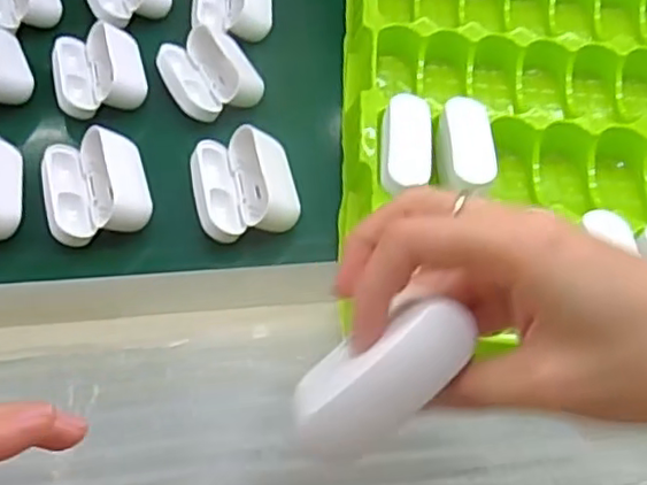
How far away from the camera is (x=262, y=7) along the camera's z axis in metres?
0.481

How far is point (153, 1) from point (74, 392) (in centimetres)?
28.4

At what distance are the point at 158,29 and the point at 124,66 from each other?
0.244ft

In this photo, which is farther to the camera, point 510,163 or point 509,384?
point 510,163

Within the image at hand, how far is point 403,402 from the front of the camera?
222 mm

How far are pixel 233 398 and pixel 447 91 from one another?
24.5 cm

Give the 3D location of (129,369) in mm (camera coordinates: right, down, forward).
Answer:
(-91, 59, 328)

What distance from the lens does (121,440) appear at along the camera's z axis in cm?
30.5

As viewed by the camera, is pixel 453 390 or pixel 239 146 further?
pixel 239 146

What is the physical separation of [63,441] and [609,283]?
6.51 inches

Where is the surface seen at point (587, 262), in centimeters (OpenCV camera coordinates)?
(7.6, 0.6, 21.4)

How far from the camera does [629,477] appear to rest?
31.8 centimetres

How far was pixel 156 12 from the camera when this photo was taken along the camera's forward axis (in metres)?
0.483

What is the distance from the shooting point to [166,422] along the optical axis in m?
0.313

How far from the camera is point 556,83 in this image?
18.48 inches

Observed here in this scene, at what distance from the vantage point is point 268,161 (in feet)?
1.258

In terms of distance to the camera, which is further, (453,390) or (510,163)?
(510,163)

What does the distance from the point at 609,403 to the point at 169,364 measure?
19.3 centimetres

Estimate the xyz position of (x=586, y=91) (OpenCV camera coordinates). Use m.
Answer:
(0.170, -0.100, 0.480)

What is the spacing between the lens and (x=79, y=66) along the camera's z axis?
443 mm

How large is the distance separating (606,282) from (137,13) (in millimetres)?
377
